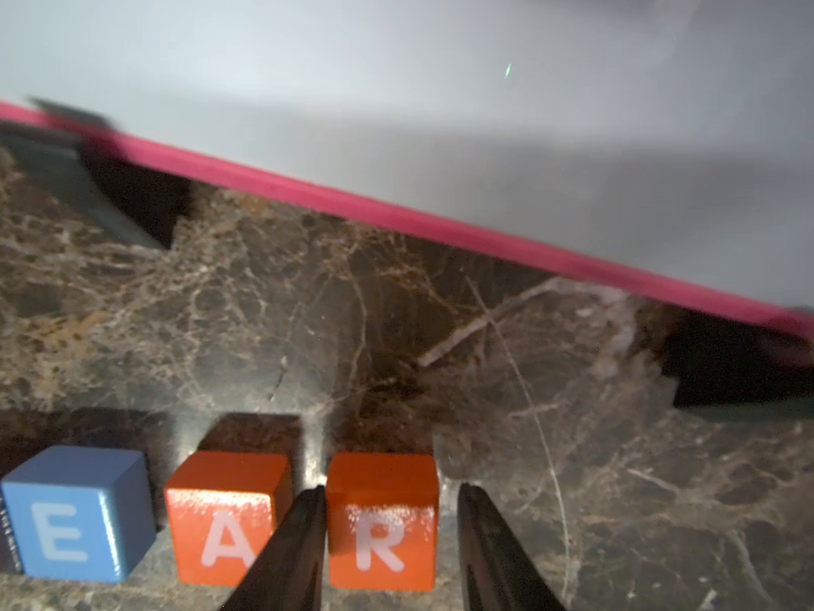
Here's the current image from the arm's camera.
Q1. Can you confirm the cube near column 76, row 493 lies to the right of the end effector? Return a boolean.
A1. False

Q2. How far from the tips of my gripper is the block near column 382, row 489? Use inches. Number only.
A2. 0.4

